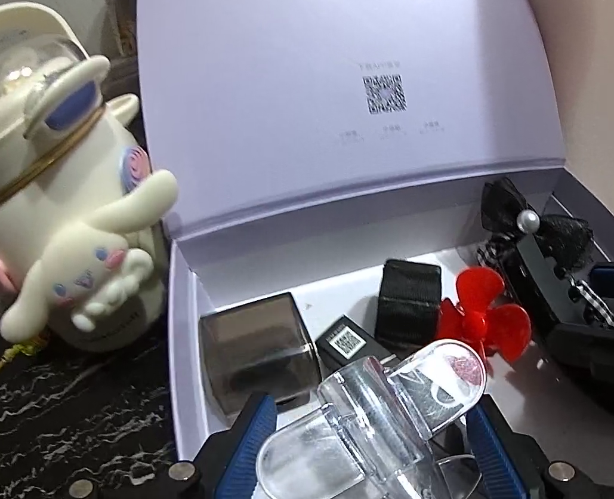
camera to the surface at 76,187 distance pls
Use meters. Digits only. 0.124
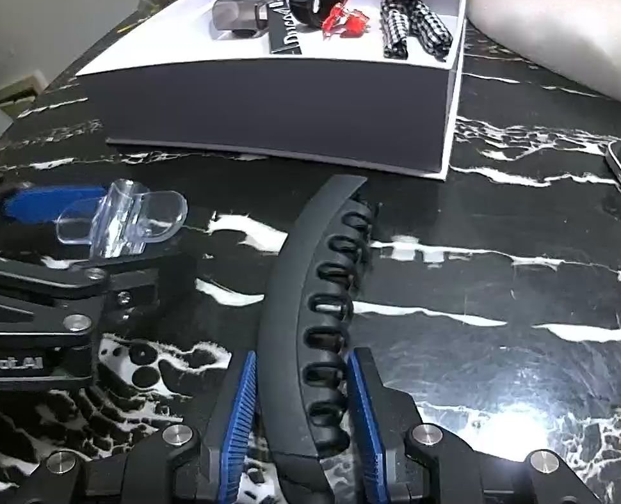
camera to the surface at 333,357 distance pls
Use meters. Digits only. 0.119
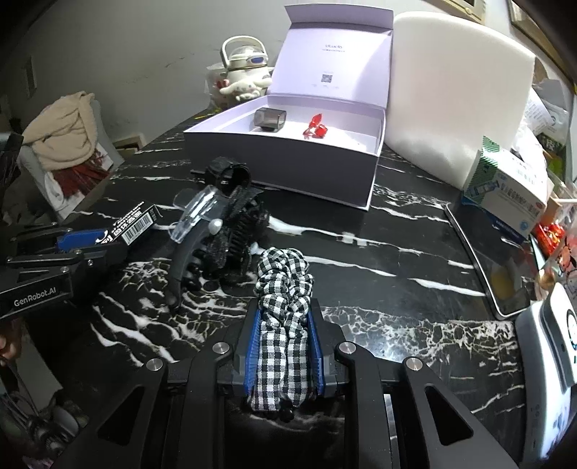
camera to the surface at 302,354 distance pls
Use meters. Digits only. 0.093
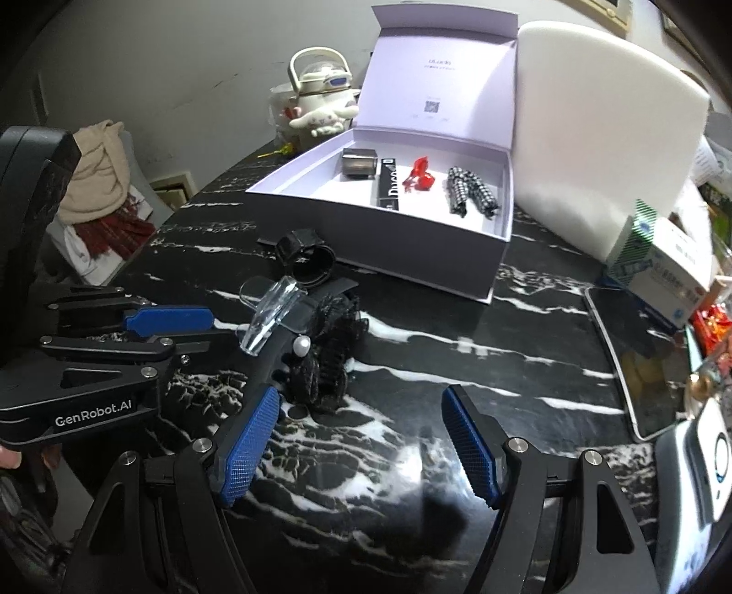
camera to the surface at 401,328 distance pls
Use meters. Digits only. 0.191
